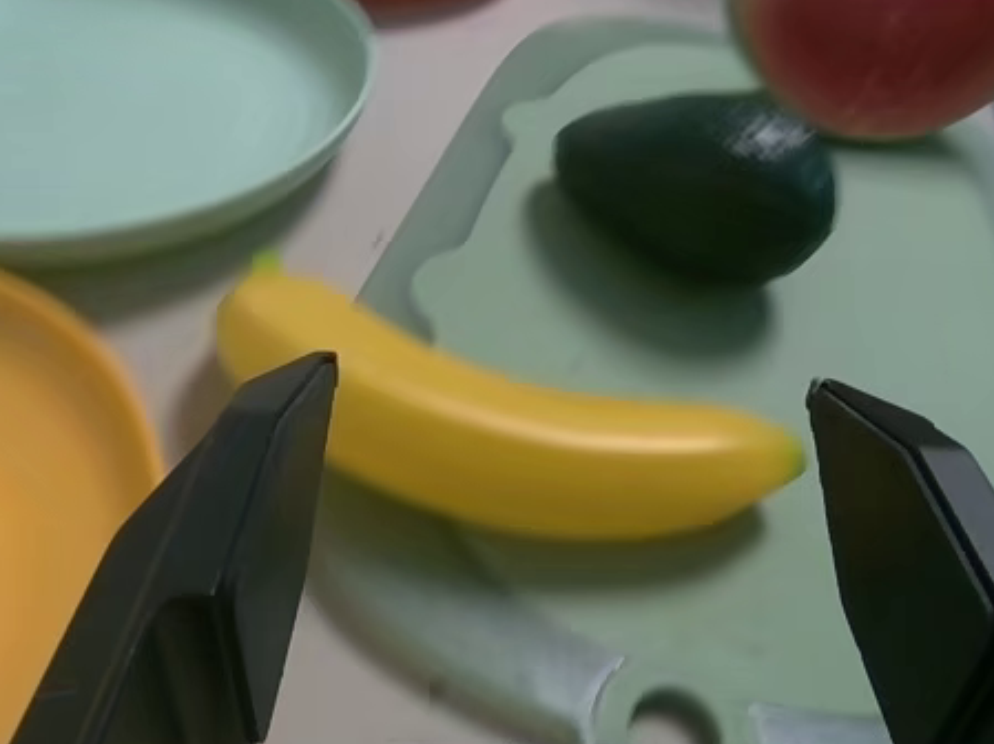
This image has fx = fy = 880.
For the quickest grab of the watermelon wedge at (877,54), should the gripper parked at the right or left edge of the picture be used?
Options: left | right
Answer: right
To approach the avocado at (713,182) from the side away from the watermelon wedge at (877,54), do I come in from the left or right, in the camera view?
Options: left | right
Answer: left
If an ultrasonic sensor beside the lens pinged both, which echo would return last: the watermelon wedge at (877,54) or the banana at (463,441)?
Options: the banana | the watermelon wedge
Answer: the watermelon wedge
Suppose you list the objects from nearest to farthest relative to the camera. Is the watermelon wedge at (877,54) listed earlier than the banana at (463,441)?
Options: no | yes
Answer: no
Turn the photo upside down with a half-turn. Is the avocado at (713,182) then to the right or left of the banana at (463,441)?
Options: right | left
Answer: left
